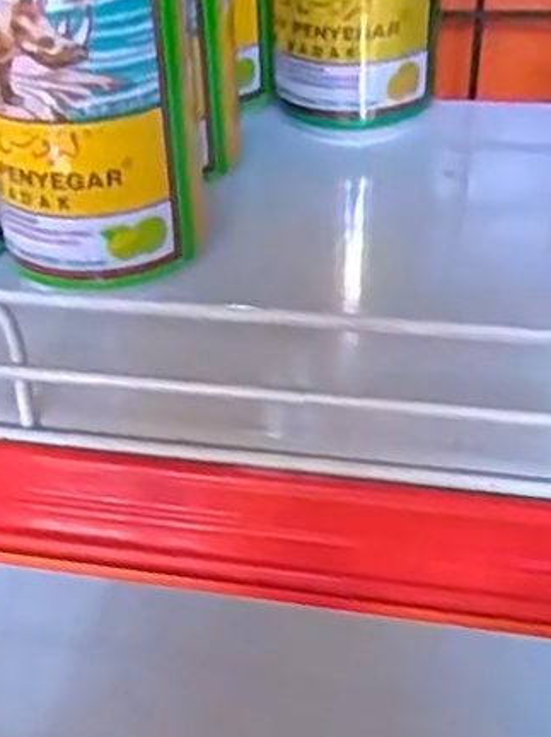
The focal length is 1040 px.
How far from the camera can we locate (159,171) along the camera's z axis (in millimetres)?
317

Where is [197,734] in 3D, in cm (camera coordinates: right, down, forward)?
(-3.7, 17.3, 47.7)

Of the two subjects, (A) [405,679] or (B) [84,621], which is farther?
(B) [84,621]

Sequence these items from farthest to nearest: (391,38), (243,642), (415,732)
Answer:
(243,642)
(415,732)
(391,38)

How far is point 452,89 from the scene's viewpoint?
1.627 feet

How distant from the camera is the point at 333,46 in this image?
1.332 feet

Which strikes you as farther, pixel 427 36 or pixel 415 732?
pixel 415 732

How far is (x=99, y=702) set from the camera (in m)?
0.508

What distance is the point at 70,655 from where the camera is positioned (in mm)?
535

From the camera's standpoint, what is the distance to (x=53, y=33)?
0.286 metres

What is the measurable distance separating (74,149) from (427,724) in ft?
0.988

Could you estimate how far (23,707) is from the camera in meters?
0.509

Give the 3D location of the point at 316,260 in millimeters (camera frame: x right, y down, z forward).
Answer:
(17, -45, 456)

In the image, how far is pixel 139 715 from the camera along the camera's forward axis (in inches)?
19.57

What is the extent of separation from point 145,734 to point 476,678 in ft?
0.524

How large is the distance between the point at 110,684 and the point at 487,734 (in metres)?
0.189

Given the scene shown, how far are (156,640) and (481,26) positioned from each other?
1.075 ft

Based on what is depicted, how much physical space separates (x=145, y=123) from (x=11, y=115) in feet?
0.125

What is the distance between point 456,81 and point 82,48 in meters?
0.248

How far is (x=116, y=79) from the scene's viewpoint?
0.972 ft

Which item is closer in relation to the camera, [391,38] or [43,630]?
[391,38]

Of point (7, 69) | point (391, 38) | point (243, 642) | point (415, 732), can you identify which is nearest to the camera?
point (7, 69)

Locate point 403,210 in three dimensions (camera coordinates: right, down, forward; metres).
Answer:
(0.056, -0.068, 0.475)
